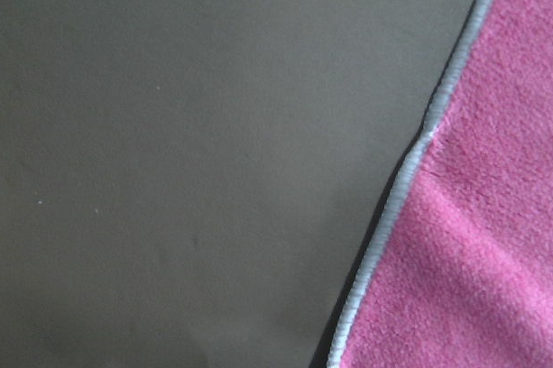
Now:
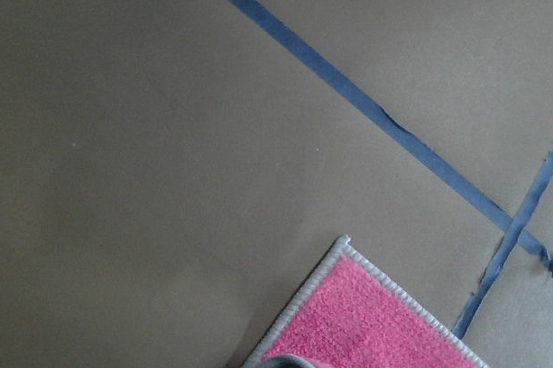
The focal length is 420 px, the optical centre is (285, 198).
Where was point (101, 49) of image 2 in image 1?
out of view
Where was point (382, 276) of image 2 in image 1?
out of view
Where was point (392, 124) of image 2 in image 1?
out of view
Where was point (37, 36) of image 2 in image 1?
out of view
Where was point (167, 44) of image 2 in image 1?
out of view
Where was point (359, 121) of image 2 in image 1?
out of view
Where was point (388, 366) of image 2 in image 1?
out of view
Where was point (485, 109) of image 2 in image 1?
out of view
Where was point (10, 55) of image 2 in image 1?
out of view
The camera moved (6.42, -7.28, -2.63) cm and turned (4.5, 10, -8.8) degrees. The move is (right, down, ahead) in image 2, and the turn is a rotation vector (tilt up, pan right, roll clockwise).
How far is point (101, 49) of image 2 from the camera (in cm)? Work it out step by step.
Same point in image 1: out of view, so can't triangulate
Estimated depth ≈ 20.0 cm
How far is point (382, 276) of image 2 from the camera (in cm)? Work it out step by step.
Same point in image 1: out of view, so can't triangulate
Estimated depth ≈ 23.2 cm
